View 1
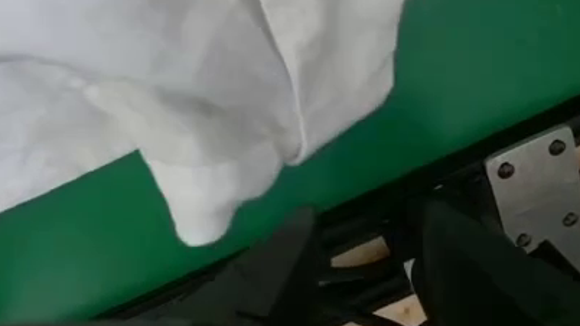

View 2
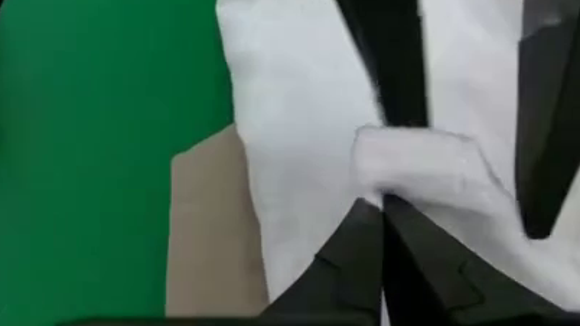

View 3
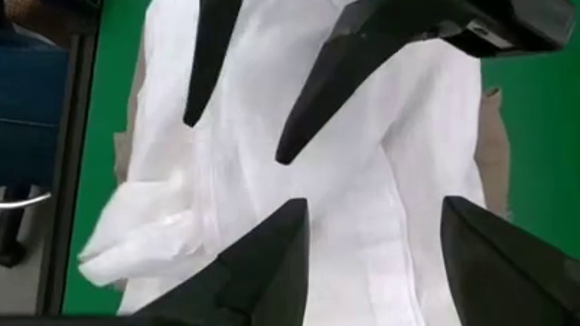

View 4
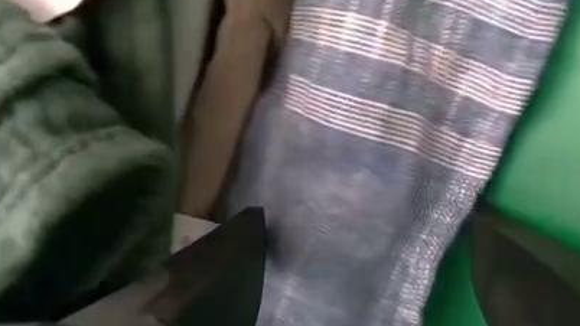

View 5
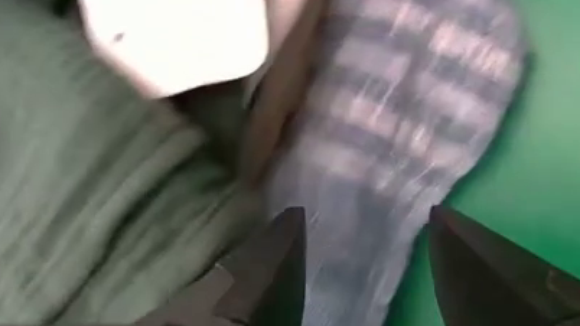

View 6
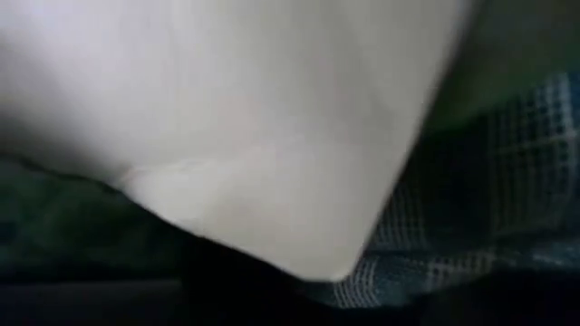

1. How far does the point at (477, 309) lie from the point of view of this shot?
It's about 0.048 m away.
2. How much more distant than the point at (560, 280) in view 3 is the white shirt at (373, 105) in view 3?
by 0.221 m
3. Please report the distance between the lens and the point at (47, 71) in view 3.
That's 0.517 m.
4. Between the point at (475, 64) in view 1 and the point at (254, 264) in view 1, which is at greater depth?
the point at (475, 64) in view 1
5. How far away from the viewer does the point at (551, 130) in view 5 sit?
It's roughly 0.141 m from the lens.
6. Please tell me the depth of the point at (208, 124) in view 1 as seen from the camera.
About 0.186 m.
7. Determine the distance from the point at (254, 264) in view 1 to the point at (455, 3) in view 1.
Looks like 0.201 m.
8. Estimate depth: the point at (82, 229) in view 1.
0.276 m from the camera.
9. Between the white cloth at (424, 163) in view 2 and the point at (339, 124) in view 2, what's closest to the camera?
The white cloth at (424, 163) in view 2, by the look of it.
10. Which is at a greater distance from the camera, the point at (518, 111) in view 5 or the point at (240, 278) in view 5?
It would be the point at (518, 111) in view 5.
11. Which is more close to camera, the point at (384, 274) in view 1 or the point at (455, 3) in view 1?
Pretty sure it's the point at (455, 3) in view 1.
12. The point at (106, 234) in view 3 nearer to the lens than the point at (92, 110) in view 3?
yes
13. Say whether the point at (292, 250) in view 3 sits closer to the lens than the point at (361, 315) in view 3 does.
yes
